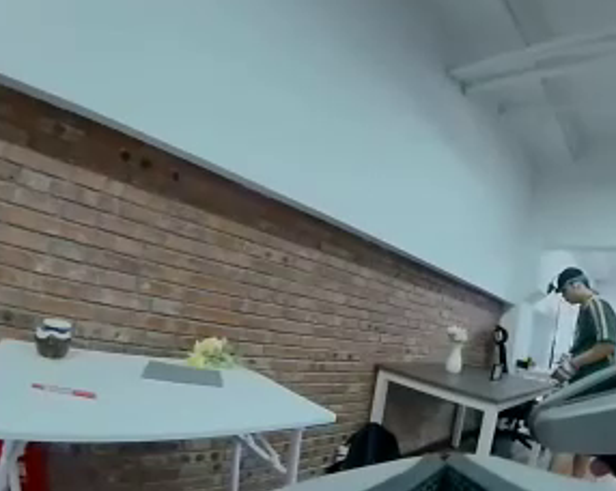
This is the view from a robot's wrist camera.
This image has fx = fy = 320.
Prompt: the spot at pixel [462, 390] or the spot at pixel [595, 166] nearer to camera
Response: That's the spot at pixel [462, 390].

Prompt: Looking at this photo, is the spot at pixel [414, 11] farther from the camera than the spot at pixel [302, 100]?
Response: yes

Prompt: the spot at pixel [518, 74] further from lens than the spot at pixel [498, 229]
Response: no

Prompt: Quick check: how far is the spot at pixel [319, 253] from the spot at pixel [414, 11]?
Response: Best guess: 1.64 meters.

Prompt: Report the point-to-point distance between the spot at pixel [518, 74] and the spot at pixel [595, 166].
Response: Best guess: 1.66 meters.

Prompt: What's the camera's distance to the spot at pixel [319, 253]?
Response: 1.65 meters.

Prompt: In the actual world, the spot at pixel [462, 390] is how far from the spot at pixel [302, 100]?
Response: 1.55 meters

